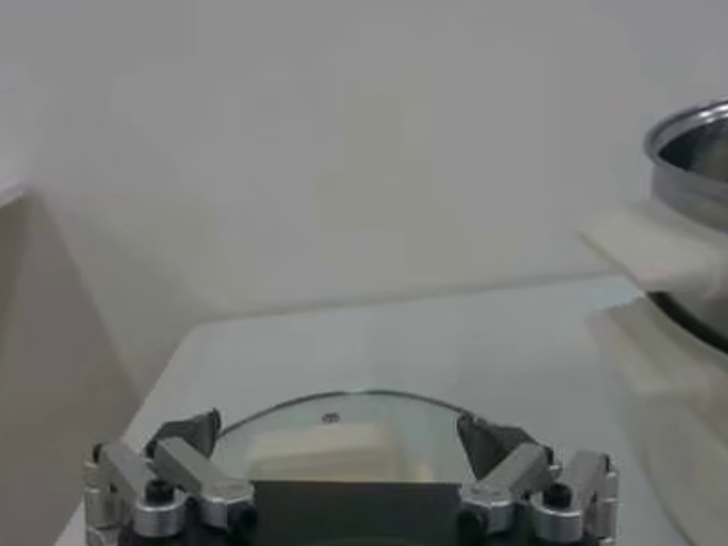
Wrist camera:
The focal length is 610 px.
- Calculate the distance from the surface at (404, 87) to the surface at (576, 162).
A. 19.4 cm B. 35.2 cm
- A
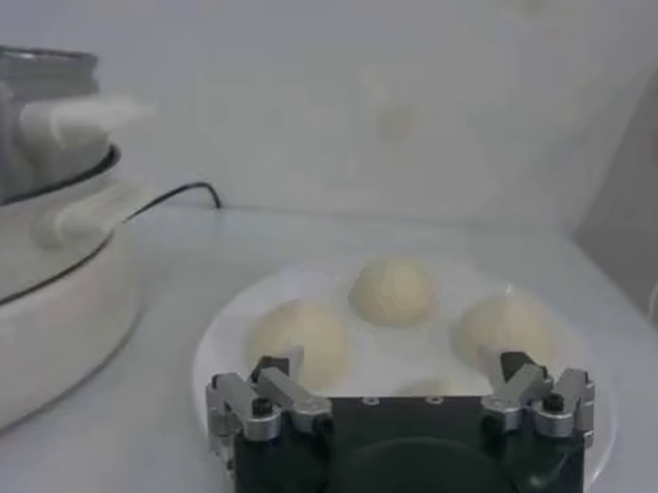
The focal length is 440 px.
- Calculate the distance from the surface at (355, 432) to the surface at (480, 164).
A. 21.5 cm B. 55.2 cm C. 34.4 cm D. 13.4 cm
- B
